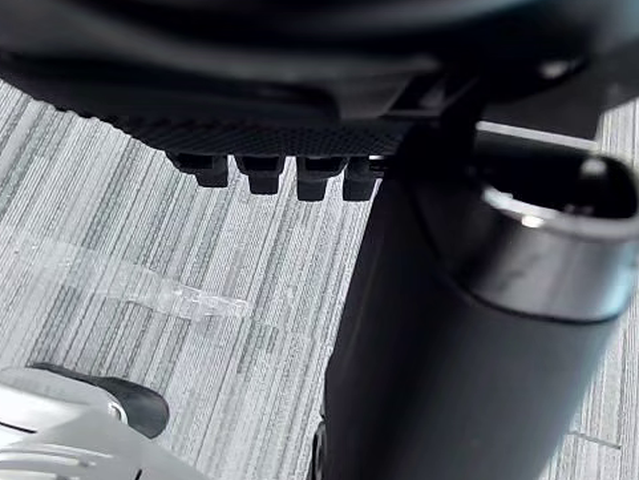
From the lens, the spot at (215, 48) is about 4.2 cm away.
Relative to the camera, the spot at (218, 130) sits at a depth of 6.2 cm.
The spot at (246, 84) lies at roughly 4.5 cm from the camera.
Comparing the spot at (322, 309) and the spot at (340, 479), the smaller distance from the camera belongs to the spot at (340, 479).
